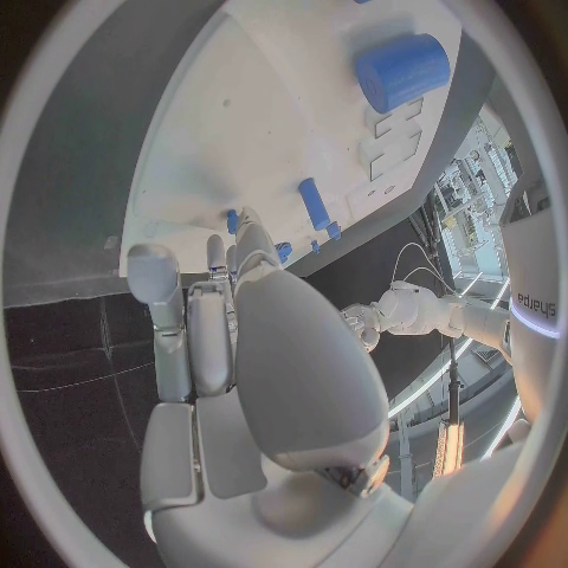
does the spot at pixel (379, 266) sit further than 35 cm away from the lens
Yes
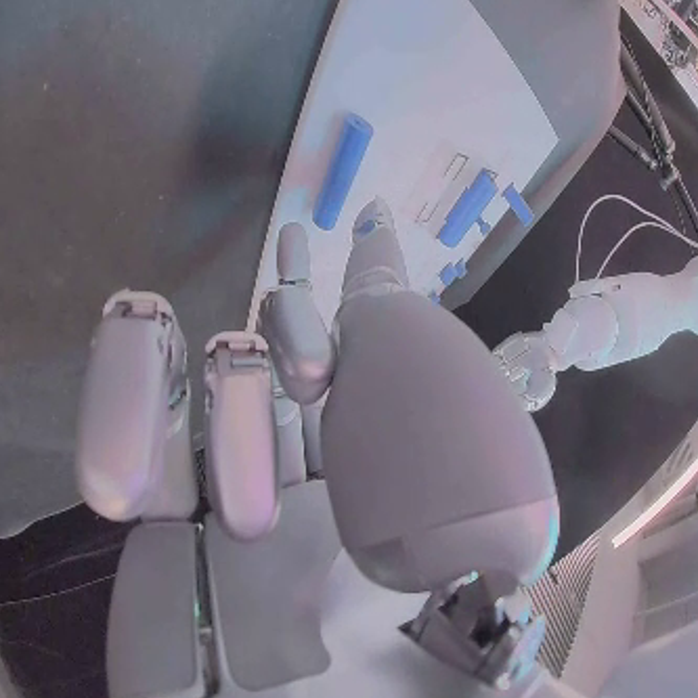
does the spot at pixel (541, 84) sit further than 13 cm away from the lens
Yes
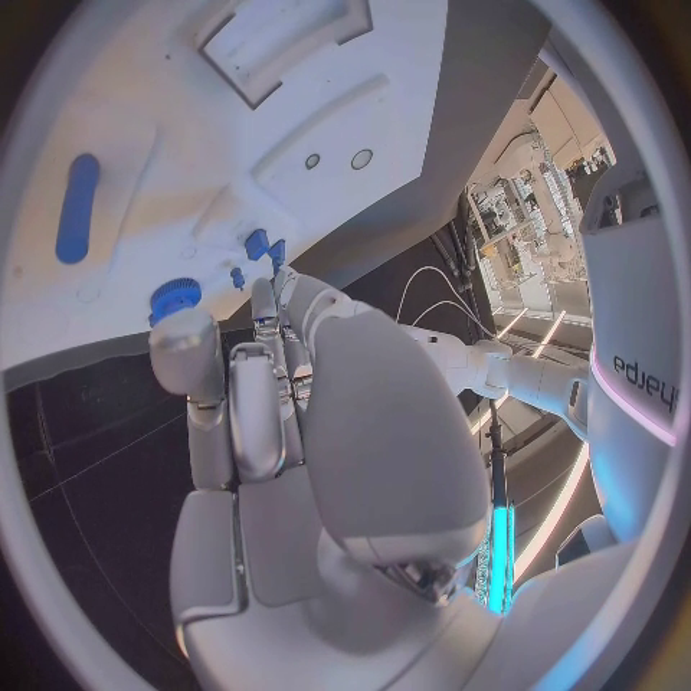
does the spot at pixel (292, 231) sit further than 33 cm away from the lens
No
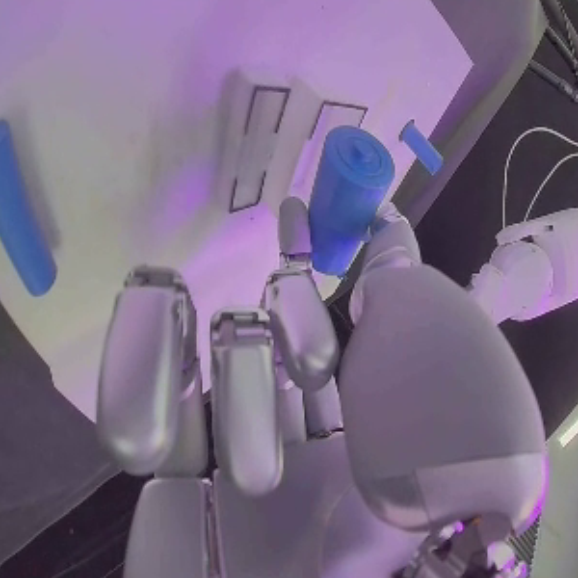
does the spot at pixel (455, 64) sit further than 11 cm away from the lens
Yes
